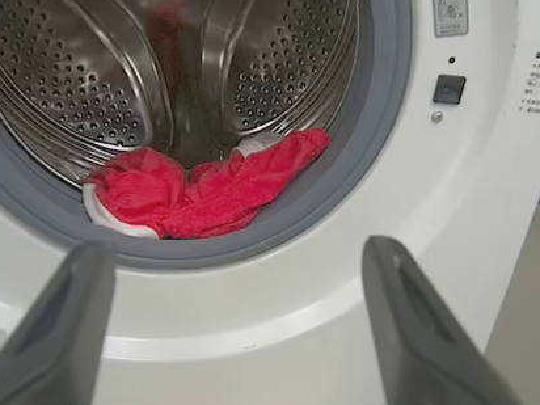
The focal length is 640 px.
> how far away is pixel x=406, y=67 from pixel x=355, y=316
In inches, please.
8.4 inches.
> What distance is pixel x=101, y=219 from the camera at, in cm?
51.6 centimetres.
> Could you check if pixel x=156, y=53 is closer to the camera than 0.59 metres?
No.
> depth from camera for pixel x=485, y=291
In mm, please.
567 millimetres.
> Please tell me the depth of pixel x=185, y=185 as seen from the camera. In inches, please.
22.4 inches.
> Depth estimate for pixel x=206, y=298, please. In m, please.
0.542 metres.
